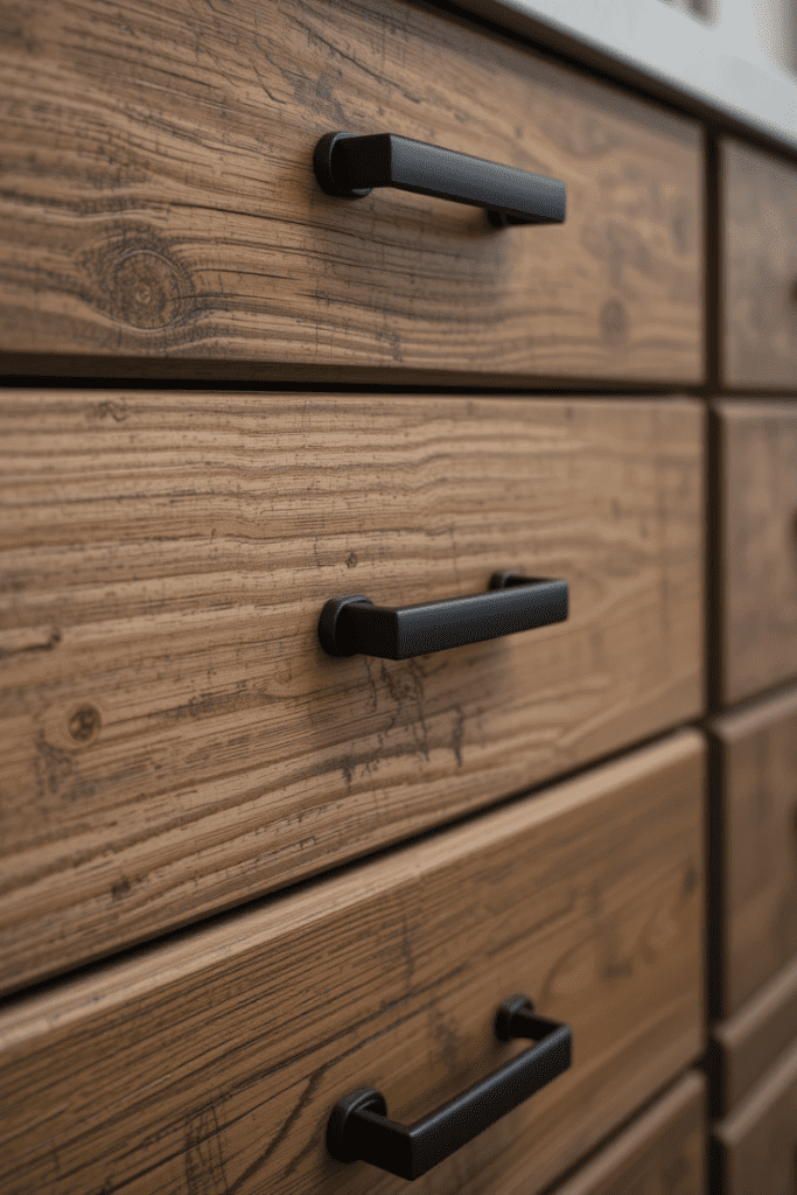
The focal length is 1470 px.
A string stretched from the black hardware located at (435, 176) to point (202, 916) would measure 314 millimeters.
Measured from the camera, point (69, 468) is 531 millimeters away.
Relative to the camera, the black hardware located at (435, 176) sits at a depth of 606 millimeters.
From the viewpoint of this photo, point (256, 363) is 589 millimeters away.
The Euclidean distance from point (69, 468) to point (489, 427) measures 233 millimeters.
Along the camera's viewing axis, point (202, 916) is 579 millimeters out.
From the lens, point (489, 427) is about 696 millimeters away.
